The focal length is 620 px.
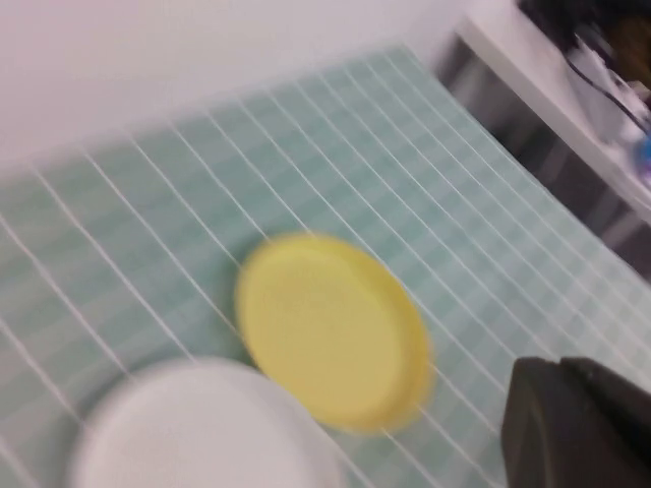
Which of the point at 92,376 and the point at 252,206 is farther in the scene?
the point at 252,206

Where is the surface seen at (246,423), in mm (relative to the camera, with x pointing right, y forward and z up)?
(-61, 466, -131)

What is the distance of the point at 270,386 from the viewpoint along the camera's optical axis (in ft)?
1.583

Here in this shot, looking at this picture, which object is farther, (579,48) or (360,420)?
(579,48)

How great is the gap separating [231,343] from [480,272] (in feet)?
1.047

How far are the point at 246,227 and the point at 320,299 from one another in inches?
3.87

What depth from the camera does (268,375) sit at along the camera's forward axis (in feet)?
1.650

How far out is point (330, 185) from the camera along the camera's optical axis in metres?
0.679

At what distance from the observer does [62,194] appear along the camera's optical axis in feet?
1.757

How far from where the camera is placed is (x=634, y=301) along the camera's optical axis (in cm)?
78.0

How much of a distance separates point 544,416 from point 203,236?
19.36 inches

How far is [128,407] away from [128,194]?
0.673ft

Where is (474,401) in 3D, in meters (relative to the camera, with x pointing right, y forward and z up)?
(0.137, 0.578, -0.141)

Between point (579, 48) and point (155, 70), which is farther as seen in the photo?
point (579, 48)

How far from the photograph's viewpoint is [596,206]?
3.827 feet

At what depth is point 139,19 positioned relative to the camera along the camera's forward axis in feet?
1.680

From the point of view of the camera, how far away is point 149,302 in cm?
50.1

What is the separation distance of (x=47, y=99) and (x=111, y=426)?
26.0 centimetres

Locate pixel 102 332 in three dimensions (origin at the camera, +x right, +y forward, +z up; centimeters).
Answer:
(-17.1, 47.2, -6.3)

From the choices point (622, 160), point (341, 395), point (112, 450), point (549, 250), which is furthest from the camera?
point (622, 160)

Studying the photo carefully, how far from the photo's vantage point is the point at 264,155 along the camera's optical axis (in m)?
0.662

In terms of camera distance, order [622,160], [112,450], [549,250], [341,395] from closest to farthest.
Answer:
[112,450] < [341,395] < [549,250] < [622,160]

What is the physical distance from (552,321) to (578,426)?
64.6 cm
